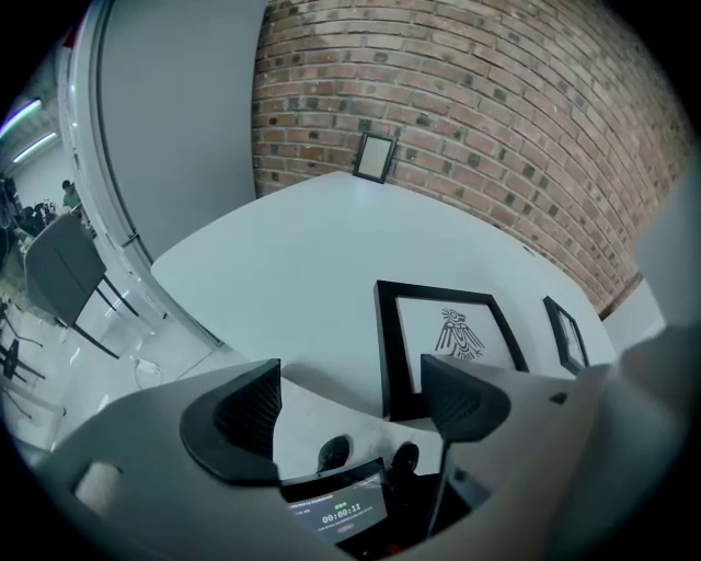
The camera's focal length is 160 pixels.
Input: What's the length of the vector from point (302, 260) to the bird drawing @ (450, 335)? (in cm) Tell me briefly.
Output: Straight-line distance, point (302, 260) to the bird drawing @ (450, 335): 17.2 cm.
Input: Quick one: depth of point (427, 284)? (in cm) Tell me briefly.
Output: The z-distance from the camera to point (427, 284) is 18.7 cm.
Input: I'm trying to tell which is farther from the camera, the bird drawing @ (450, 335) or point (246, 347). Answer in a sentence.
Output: Given the bird drawing @ (450, 335) and point (246, 347), the farther one from the lens is the bird drawing @ (450, 335).
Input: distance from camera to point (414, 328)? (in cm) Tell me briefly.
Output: Looking through the camera, point (414, 328) is about 13.5 cm away.
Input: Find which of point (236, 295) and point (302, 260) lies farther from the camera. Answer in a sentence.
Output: As for point (236, 295) and point (302, 260), the farther away is point (302, 260).
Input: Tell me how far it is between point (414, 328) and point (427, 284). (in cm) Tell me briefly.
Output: Straight-line distance, point (414, 328) to point (427, 284): 7.2 cm.
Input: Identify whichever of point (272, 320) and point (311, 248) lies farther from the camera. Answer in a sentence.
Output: Ranking point (272, 320) and point (311, 248) by depth, the farther comes out as point (311, 248).
